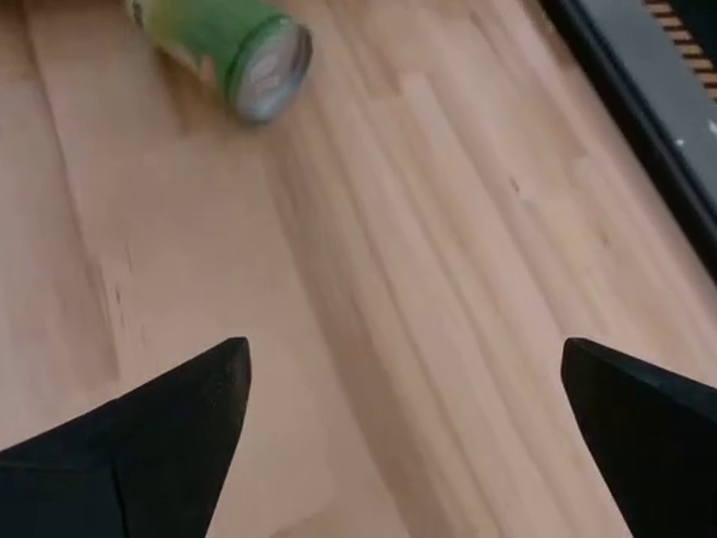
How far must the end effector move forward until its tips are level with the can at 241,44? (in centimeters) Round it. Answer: 20 cm.
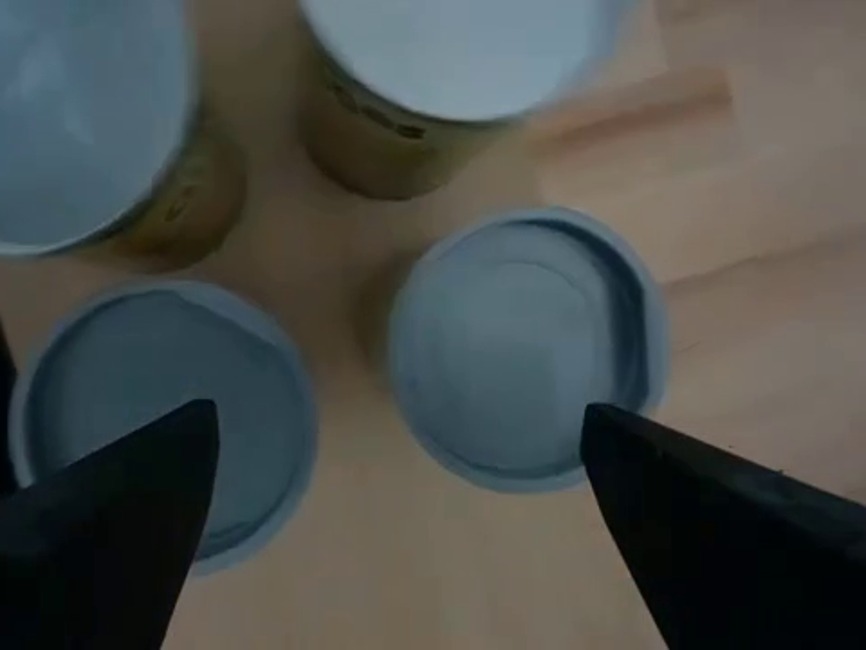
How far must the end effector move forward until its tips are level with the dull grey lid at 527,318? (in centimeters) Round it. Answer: 3 cm.
